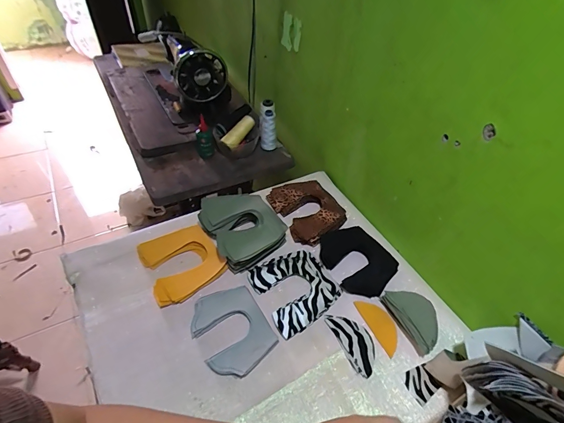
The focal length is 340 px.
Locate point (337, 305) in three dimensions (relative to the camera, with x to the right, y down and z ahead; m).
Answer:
(0.108, 0.178, 0.642)

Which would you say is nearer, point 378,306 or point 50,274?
point 378,306

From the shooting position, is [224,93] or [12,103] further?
[12,103]

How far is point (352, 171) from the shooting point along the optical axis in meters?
0.804

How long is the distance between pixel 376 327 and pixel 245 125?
0.612 meters

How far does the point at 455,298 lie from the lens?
630 mm

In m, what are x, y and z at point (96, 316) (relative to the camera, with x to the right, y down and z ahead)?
(-0.324, 0.185, 0.627)

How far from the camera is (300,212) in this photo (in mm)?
811

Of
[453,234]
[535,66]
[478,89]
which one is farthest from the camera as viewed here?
[453,234]

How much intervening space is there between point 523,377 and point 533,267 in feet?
0.563

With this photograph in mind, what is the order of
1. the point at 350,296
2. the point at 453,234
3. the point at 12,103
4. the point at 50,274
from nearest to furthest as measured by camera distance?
the point at 453,234 < the point at 350,296 < the point at 50,274 < the point at 12,103

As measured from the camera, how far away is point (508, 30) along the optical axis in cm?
40.9

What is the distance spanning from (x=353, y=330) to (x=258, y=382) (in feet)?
0.604

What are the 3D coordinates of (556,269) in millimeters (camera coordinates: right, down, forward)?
(381, 80, 445)

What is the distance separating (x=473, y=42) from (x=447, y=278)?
1.354 feet

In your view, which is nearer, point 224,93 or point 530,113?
point 530,113

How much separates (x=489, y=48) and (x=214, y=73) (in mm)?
685

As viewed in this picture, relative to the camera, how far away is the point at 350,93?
2.355 feet

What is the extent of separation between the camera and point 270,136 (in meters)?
0.951

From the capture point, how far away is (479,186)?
0.509 m

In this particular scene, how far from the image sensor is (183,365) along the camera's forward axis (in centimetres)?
56.9

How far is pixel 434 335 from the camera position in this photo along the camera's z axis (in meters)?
0.577

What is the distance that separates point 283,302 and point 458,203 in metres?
0.357
